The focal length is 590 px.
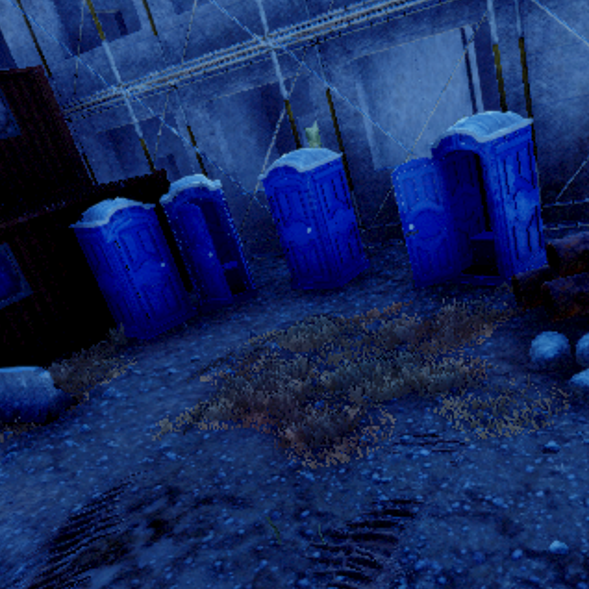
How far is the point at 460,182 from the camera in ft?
30.9

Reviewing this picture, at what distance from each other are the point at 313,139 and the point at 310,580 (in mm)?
27001

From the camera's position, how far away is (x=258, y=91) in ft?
76.5

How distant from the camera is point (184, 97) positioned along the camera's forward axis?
15.1 metres

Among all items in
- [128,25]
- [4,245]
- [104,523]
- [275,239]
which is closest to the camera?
[104,523]

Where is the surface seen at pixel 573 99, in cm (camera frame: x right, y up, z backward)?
(494, 340, -1024)

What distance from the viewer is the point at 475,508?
457 cm

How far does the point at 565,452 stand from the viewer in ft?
15.7

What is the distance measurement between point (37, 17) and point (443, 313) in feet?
45.1

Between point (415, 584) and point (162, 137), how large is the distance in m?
17.5

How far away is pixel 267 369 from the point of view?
8.47 meters

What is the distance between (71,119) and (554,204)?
12732 mm

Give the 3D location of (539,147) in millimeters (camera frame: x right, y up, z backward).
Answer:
(4611, 2710, -10849)

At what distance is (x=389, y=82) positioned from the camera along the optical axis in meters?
14.6

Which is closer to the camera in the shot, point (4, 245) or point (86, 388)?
point (86, 388)

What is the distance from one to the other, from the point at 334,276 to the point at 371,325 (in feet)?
7.69

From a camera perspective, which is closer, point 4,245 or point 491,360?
point 491,360

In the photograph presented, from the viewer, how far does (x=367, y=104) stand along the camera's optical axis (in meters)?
13.7

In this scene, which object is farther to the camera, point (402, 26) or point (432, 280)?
point (402, 26)

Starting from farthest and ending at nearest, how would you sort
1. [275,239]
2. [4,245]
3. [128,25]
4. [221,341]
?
[128,25]
[275,239]
[4,245]
[221,341]

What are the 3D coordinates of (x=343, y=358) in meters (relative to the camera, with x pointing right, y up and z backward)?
(0.70, -0.89, -7.96)

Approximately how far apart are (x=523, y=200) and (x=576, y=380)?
402cm

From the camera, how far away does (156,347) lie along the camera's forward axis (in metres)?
10.9
